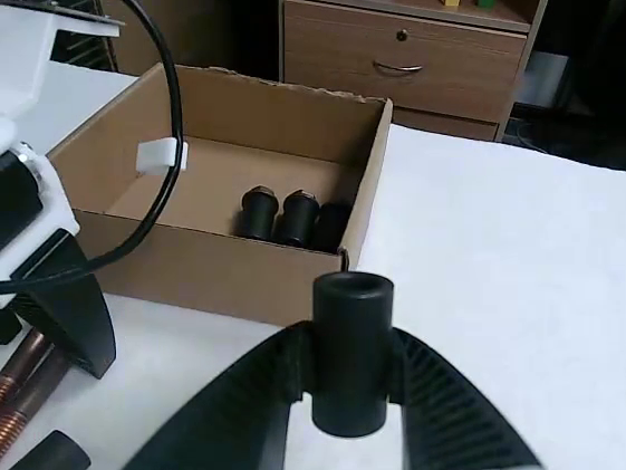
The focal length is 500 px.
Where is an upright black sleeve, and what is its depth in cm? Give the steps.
Position in the image: (352, 320)
Endpoints: (347, 437), (355, 272)
Size in the image = √((355 - 347)² + (437 - 272)²) = 165 px
Actual size ≈ 4.2 cm
Depth = focal length · actual size / size in the image = 500 · 4.2 / 165 = 12.7 cm
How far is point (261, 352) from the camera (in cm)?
12.0
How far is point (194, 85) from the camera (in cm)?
34.1
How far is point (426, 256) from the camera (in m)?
0.303
